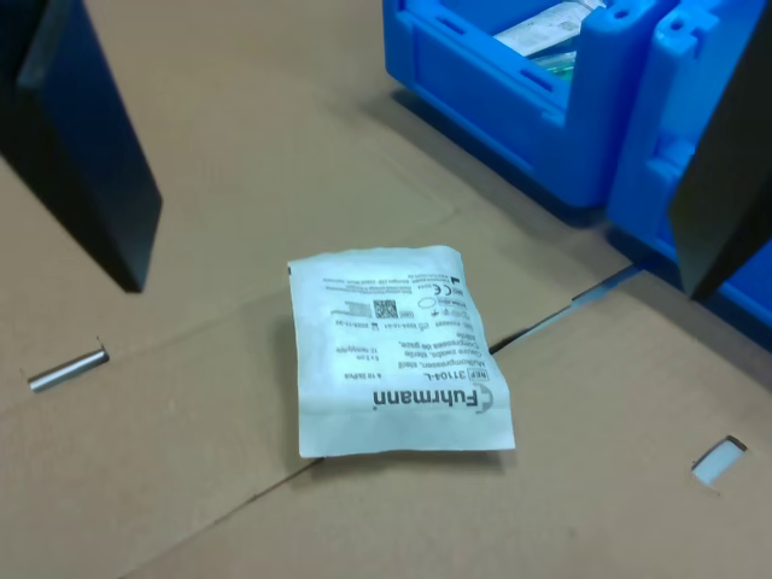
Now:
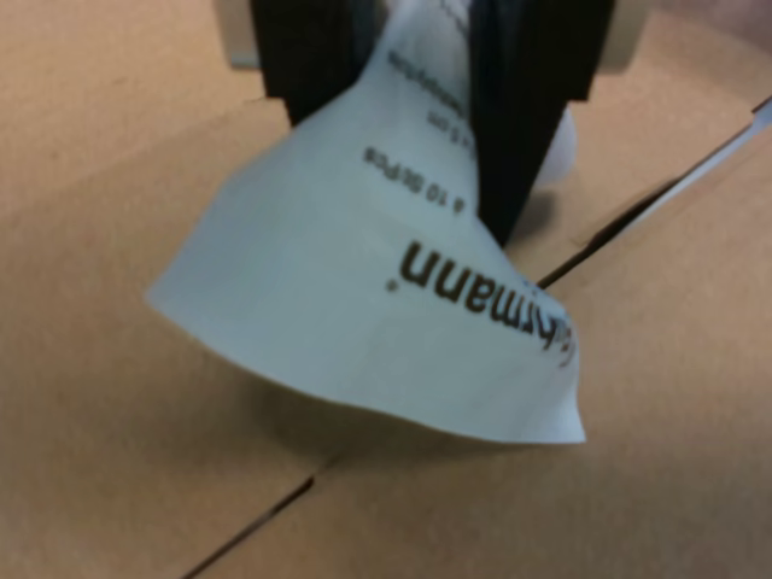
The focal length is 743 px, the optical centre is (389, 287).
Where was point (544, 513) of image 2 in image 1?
[439, 458]
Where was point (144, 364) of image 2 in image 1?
[277, 386]
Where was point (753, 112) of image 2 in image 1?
[572, 299]
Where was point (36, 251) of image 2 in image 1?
[228, 334]
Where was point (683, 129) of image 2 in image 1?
[533, 303]
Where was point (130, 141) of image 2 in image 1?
[266, 285]
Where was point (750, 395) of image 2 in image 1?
[534, 423]
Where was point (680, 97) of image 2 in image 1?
[536, 286]
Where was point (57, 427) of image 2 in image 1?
[244, 407]
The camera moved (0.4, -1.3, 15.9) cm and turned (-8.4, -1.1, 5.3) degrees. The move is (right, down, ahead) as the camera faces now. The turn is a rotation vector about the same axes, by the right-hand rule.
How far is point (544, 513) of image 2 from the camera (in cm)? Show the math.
In image 1: (439, 458)
Lens distortion: small
With the camera's turn undone = (439, 458) rotated by (8.4, 1.1, -5.3) degrees = (462, 341)
Shift in y = 341 - 513 = -172 px
Pixels from centre = 341 - 287 = 54 px
Depth = (focal length × move down - pixels from centre × move ahead) / shift = (743 × (-1.3) - 54 × 15.9) / (-172) = (-965.9 - 858.6) / (-172) = -1824.5 / (-172) = 10.6 cm
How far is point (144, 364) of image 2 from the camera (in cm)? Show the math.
In image 1: (277, 386)
Lens distortion: small
With the camera's turn undone = (277, 386) rotated by (8.4, 1.1, -5.3) degrees = (297, 286)
Shift in x = 297 - 144 = 153 px
Pixels from centre = 297 - 389 = -92 px
Depth = (focal length × move right - pixels from centre × move ahead) / shift = (743 × 0.4 - (-92) × 15.9) / 153 = (297.2 - (-1462.8)) / 153 = 1760 / 153 = 11.5 cm
